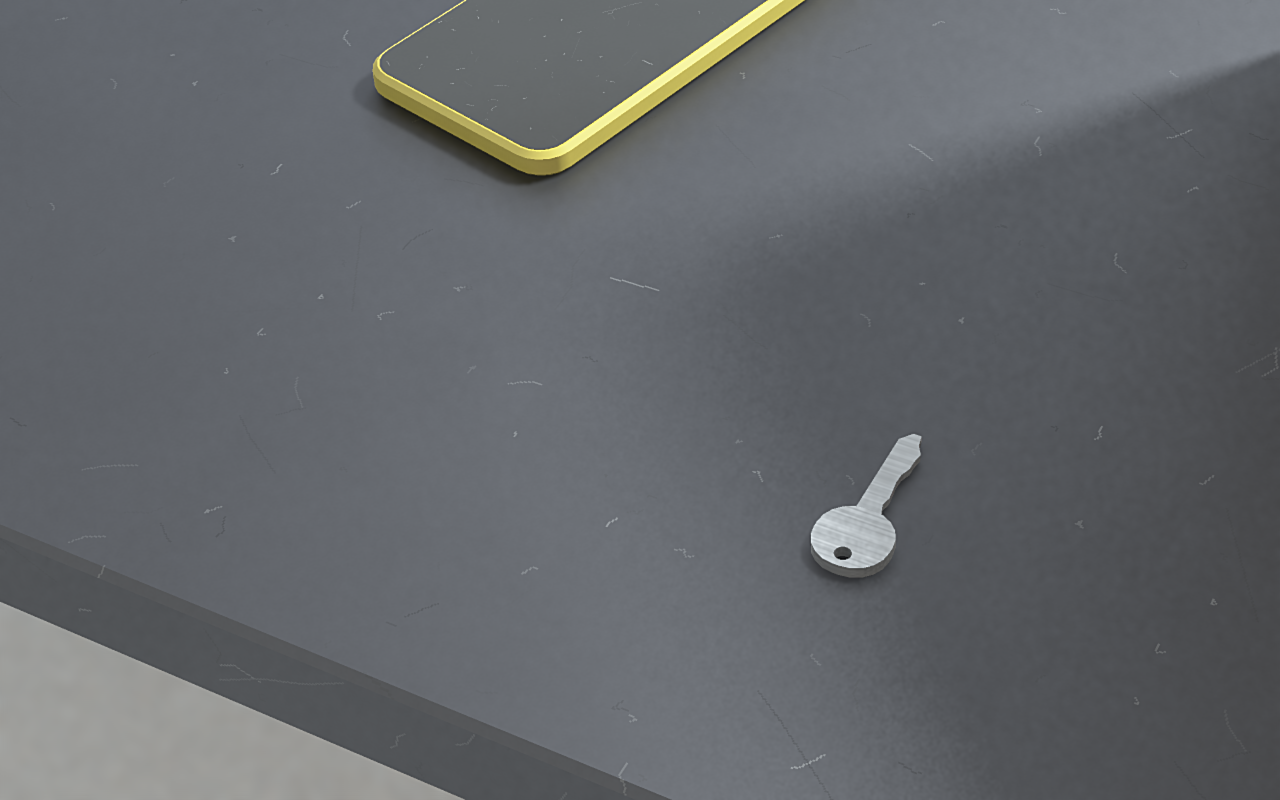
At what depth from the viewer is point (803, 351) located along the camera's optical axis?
0.560 meters

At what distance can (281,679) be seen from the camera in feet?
1.667

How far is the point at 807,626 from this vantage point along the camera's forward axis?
0.498 m

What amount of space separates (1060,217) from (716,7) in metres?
0.122

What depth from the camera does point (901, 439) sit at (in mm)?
533

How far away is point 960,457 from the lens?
0.532m

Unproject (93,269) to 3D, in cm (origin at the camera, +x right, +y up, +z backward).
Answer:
(-13.9, 3.3, -59.3)

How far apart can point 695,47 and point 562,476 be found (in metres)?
0.158

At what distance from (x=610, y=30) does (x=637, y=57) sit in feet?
0.050

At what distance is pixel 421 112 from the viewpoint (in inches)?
24.80

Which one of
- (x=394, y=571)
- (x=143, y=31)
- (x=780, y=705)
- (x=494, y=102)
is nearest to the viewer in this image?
(x=780, y=705)

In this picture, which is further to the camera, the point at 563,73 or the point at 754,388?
the point at 563,73

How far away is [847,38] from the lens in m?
0.652

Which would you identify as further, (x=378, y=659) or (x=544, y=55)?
(x=544, y=55)

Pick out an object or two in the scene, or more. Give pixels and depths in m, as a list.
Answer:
- key [865,520]: 0.515 m

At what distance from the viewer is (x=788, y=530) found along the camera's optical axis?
51.8cm

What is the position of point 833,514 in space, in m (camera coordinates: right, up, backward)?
(0.043, -0.025, -0.517)

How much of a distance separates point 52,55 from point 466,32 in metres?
0.120
